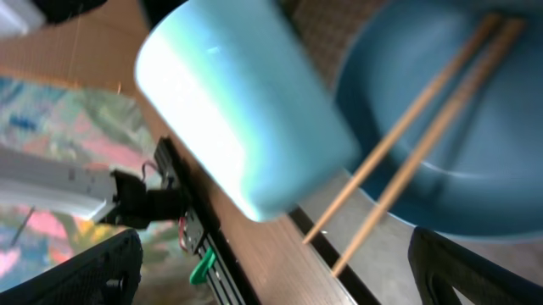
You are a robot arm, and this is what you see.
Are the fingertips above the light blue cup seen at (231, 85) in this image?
No.
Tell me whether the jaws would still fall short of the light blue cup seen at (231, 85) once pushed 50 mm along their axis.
no
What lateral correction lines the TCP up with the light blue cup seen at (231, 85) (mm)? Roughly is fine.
It comes to 14 mm left.
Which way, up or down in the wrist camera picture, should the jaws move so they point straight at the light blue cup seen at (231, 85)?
Up in the wrist-cam view.
